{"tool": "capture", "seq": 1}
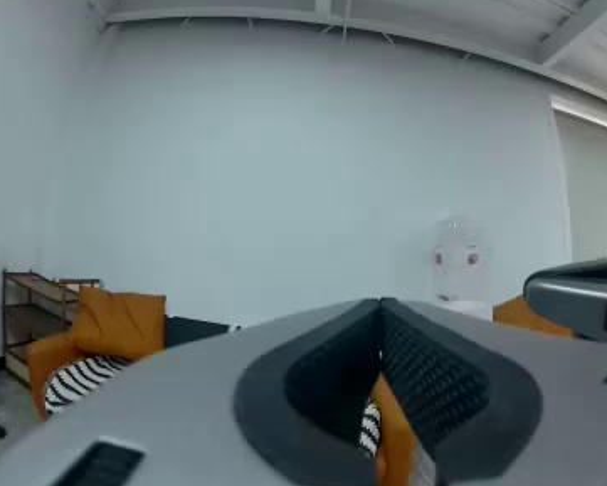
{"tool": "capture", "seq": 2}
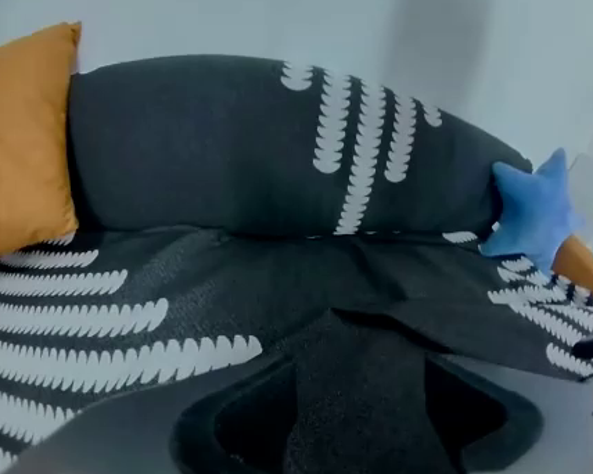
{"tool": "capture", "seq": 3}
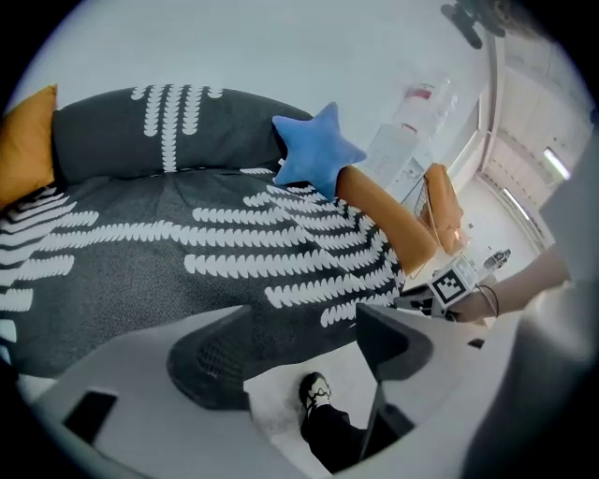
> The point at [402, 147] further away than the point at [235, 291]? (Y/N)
Y
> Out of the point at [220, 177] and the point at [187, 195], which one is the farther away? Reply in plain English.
The point at [220, 177], I'd say.
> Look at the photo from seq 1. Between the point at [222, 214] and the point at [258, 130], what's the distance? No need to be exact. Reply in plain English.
About 2 feet.
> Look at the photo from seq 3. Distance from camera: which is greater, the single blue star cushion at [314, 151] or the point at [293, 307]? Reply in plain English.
The single blue star cushion at [314, 151] lies farther out.
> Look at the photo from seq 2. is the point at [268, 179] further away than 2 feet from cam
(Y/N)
N
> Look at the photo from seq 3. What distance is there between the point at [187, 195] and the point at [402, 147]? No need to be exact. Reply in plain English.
They're about 3 feet apart.
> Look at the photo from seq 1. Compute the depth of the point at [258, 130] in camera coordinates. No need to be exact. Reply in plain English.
Estimated at 5 feet.
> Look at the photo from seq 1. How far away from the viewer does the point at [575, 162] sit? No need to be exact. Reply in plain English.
Its depth is about 4 feet.
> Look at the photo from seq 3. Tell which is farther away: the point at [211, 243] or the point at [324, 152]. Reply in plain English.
The farther one is the point at [324, 152].
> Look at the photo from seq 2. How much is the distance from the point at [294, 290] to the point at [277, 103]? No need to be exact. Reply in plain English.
Around 1 foot.
